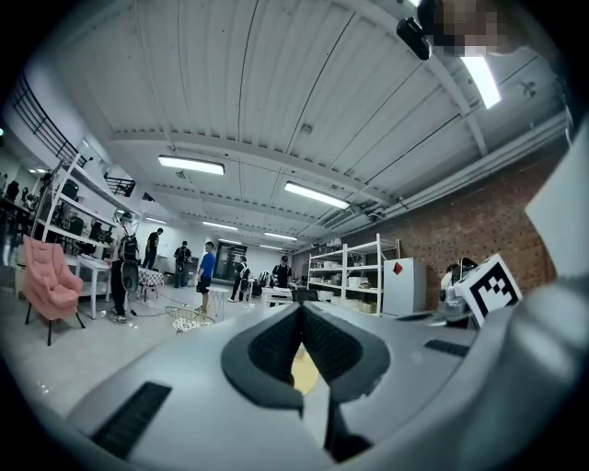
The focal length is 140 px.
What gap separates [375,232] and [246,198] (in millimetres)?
3399

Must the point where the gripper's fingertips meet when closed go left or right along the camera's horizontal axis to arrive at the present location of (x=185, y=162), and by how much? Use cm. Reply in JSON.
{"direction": "left", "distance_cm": 174.0}

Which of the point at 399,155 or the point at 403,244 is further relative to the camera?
the point at 403,244

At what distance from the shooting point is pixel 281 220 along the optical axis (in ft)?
14.91

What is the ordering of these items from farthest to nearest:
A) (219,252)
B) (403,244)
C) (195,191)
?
(219,252) → (195,191) → (403,244)

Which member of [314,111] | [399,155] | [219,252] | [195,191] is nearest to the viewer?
[314,111]

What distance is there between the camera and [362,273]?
10.551 ft

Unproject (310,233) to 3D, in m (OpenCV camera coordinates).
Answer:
(0.528, -0.041, 5.145)

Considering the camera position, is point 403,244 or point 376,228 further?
point 376,228

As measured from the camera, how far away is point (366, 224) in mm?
3494

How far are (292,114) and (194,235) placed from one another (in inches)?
222.10

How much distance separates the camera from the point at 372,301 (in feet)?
9.06

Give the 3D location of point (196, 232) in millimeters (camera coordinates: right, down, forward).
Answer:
(-4092, -82, 4997)

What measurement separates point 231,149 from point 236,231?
382.3cm

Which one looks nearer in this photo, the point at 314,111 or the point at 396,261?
the point at 314,111

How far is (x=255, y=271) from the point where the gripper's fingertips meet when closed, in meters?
5.55

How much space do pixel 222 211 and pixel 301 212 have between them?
2.65m

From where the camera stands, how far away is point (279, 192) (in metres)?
3.09

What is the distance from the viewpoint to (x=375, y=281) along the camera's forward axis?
287.1cm

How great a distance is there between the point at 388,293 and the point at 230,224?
205.79 inches

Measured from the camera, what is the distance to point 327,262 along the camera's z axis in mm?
3850

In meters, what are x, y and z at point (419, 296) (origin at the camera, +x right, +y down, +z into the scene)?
(1.847, 0.942, 1.588)

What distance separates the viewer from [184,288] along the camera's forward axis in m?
4.23

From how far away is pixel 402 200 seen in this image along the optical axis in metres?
2.14

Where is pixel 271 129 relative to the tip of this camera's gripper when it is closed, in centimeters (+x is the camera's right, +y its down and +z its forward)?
(-33.7, -147.1, 149.0)

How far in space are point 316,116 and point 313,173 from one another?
0.85 metres

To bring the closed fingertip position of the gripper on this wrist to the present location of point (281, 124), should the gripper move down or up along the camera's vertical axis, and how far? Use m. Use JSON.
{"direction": "up", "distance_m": 1.479}
